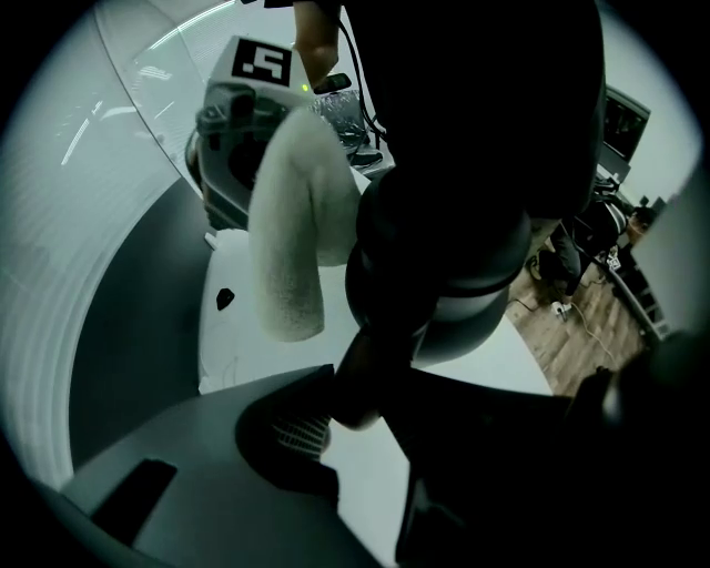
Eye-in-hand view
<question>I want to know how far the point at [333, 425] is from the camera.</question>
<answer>About 19.7 cm from the camera.</answer>
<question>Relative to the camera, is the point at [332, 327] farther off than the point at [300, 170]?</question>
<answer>Yes</answer>
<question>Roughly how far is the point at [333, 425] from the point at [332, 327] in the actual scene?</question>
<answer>Around 15.1 cm, point to point.</answer>
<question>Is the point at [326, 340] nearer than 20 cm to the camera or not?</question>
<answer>No</answer>
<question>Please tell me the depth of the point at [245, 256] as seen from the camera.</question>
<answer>About 41.7 cm from the camera.</answer>
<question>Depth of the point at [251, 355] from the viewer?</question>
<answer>I'd say 26.8 cm.</answer>
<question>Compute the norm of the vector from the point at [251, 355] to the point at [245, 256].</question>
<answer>It comes to 28.1 cm.</answer>
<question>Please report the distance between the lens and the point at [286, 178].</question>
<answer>I'd estimate 7.4 cm.</answer>
